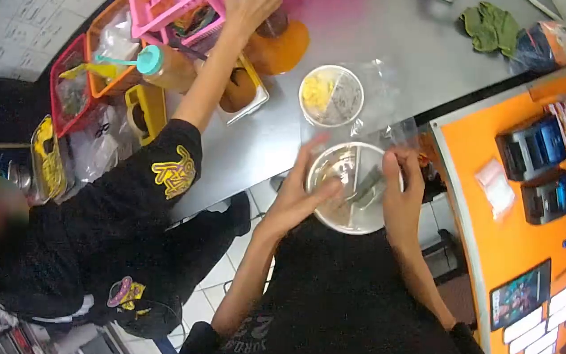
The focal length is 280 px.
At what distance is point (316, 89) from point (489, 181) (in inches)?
18.18

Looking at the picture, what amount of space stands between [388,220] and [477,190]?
38.6 cm

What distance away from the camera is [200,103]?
40.4 cm

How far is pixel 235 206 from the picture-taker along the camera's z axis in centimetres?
153.7

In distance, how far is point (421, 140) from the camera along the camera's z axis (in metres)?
0.661

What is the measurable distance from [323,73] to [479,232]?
20.55 inches

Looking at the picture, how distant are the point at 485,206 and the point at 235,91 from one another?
65.4 cm

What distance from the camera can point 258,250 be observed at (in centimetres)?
37.2

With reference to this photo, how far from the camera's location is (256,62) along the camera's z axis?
627 mm

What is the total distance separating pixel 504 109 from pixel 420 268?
1.658 feet

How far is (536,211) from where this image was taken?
1.549 feet

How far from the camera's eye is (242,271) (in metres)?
0.378

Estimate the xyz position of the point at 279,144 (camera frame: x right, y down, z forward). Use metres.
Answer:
(-0.009, -0.074, 0.634)

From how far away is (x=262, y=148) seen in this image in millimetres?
638

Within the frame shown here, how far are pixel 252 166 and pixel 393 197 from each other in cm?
39.1

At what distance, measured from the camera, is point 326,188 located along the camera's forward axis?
0.353 m

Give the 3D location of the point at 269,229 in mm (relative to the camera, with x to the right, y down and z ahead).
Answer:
(-19, 70, 367)

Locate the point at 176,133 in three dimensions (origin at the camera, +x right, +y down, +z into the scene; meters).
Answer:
(-0.168, -0.069, 0.407)
